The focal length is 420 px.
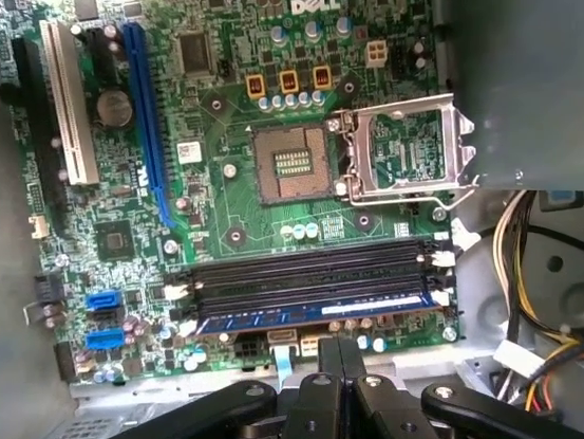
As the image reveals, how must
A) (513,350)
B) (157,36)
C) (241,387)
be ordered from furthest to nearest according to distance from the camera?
(157,36), (513,350), (241,387)

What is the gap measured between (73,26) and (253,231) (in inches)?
5.86

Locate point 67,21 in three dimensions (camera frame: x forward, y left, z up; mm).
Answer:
(237, 124, 109)

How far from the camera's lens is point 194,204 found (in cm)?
24.4

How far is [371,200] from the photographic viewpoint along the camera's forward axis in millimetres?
237

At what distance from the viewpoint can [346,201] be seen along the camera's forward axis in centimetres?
23.9

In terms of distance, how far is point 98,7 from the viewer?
237 millimetres

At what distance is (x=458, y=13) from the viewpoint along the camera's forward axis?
0.711ft

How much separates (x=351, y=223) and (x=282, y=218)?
0.130 feet

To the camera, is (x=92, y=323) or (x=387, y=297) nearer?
(x=387, y=297)

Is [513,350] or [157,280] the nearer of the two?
[513,350]

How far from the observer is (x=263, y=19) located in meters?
0.23

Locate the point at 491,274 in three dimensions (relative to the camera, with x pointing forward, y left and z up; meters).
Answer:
(0.247, -0.122, -0.033)

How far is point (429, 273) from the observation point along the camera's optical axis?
0.23 m

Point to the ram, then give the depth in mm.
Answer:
(313, 315), 225 mm

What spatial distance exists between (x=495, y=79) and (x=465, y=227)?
9.3 centimetres

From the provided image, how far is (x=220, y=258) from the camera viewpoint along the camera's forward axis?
24.6 cm

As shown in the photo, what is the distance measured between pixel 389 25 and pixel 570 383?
0.704 feet
